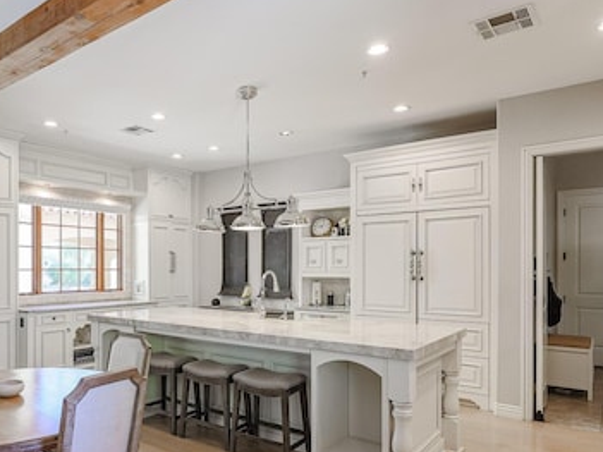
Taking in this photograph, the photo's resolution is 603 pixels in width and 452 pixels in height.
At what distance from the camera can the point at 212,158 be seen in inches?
259

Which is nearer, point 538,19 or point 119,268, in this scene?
point 538,19

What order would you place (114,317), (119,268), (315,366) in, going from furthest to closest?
(119,268) > (114,317) > (315,366)

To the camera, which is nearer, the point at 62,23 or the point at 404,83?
the point at 62,23

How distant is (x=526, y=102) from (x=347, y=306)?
9.03ft

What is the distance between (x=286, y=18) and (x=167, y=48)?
828 millimetres

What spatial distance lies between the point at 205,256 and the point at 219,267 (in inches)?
11.9

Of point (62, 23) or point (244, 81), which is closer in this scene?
point (62, 23)

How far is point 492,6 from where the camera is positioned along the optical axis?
3.09m

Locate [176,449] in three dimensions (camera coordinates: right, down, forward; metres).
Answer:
(-0.90, 1.60, 3.35)

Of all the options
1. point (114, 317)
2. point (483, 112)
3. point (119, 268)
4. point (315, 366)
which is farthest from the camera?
point (119, 268)

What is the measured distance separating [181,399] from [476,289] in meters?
2.85

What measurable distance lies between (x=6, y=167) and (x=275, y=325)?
3477 mm

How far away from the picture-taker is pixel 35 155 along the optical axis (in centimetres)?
544

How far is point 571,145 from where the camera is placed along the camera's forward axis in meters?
4.42

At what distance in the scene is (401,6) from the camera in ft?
9.77

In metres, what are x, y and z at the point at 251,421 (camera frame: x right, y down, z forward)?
(-0.39, 1.49, 3.66)

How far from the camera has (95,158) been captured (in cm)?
612

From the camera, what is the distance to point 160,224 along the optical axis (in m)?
6.74

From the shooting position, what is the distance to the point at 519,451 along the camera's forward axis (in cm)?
368

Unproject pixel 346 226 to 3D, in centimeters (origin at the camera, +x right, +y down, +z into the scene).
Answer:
(48, 2, 613)

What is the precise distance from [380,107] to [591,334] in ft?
14.3

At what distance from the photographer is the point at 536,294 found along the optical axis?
4549mm
